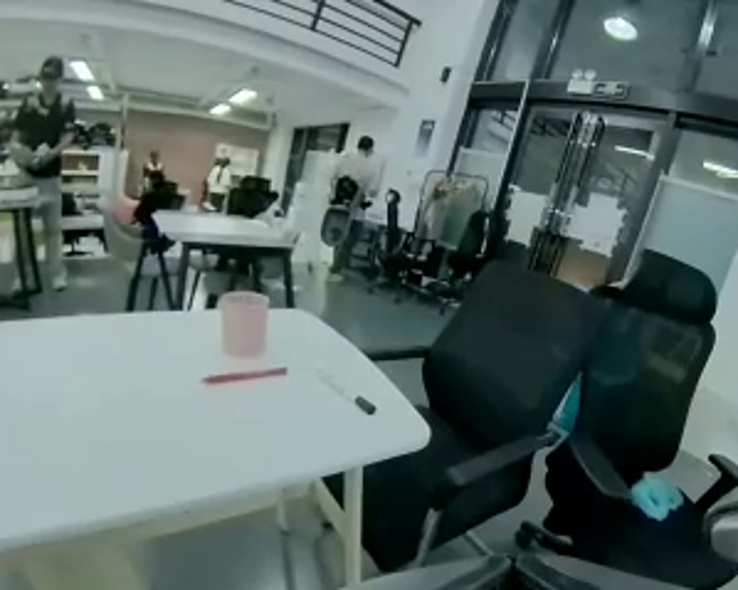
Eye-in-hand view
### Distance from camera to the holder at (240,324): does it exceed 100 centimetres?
No.

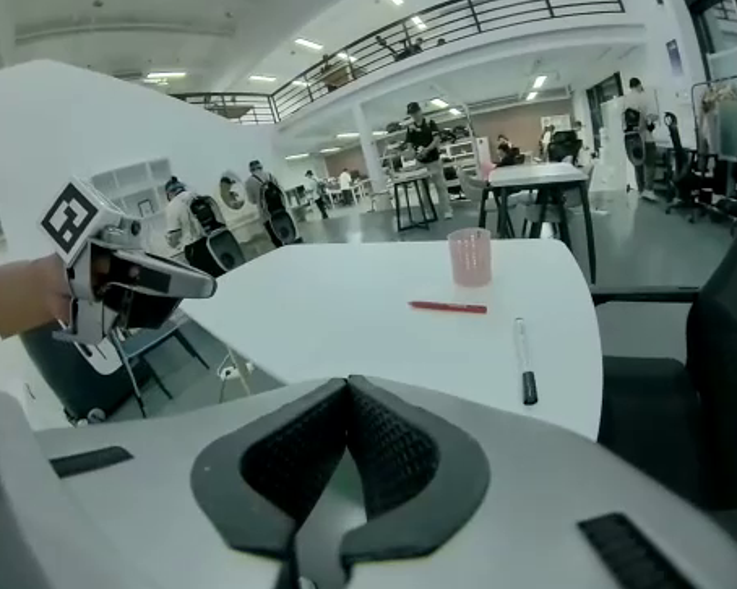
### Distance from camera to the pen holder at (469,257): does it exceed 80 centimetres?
No.

